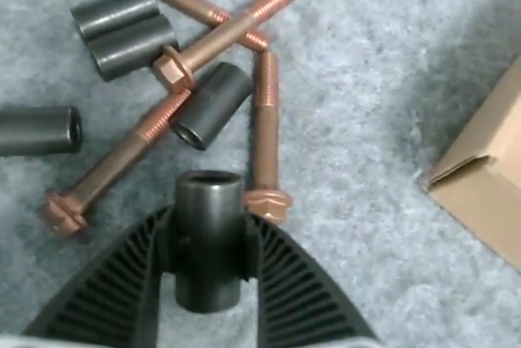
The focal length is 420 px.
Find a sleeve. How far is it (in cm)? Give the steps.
Location: (208, 267)
Opposite edges: (166, 240), (257, 243)
Size in the image = √((257 − 166)² + (243 − 240)²) = 91 px
Physical size ≈ 2.5 cm
Distance = focal length × physical size / size in the image = 420 × 2.5 / 91 = 11.5 cm
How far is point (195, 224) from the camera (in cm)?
11.5
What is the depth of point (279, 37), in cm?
19.5
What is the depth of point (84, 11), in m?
0.17
